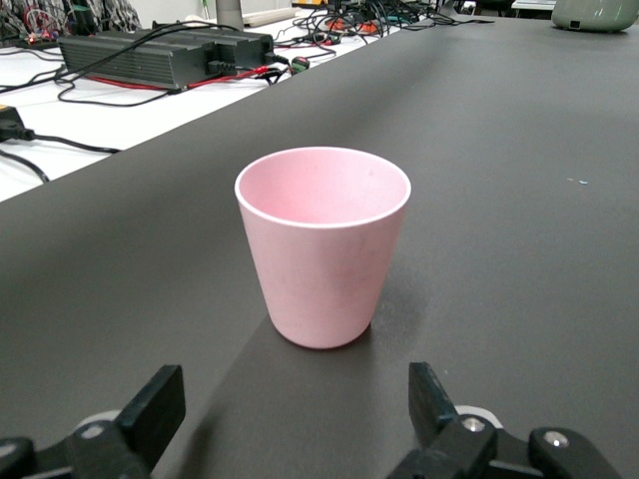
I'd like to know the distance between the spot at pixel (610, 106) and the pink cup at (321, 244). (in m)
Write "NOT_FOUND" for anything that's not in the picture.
0.619 m
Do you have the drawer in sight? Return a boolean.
false
